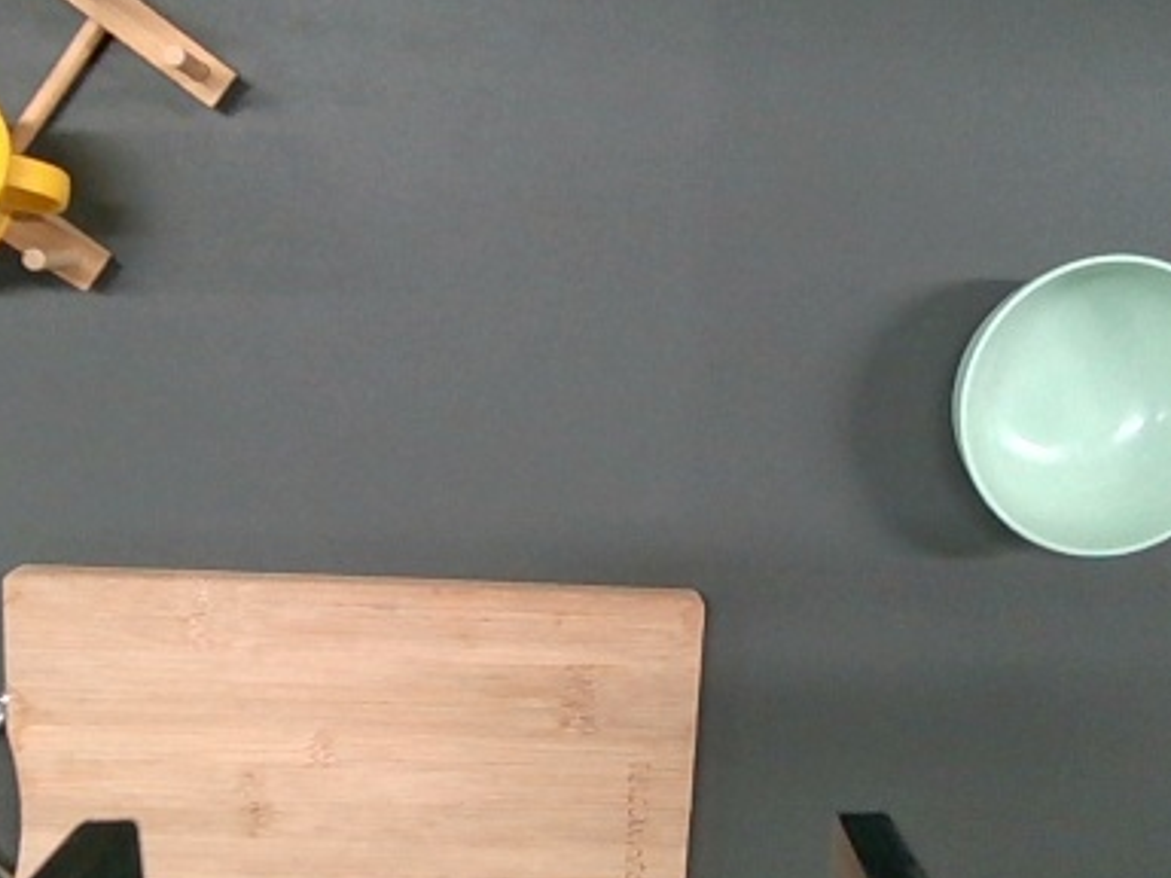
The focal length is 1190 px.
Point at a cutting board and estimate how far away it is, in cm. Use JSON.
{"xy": [407, 797], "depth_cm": 57.7}
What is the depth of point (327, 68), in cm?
53.3
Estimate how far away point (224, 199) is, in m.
0.540
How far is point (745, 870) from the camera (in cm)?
60.3
